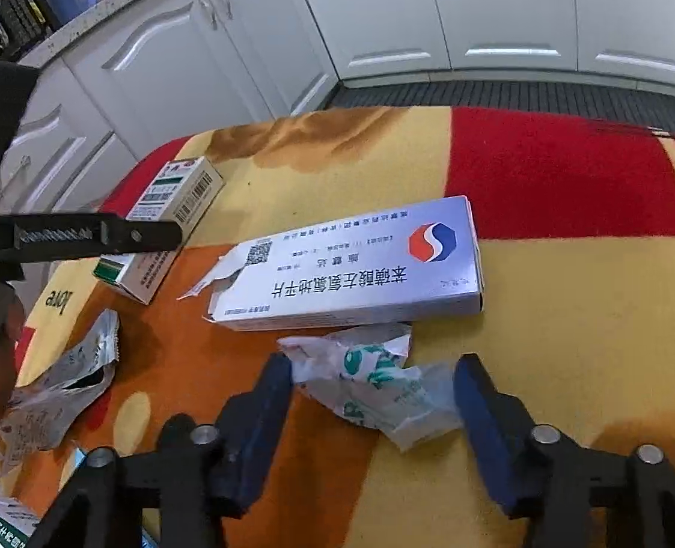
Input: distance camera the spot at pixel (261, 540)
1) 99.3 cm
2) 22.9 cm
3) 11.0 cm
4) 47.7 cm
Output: 3) 11.0 cm
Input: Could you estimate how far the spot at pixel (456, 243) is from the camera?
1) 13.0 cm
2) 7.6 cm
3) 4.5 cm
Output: 1) 13.0 cm
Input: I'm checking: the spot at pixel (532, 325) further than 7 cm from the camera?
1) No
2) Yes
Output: 2) Yes
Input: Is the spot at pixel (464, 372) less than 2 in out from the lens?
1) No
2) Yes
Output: 1) No
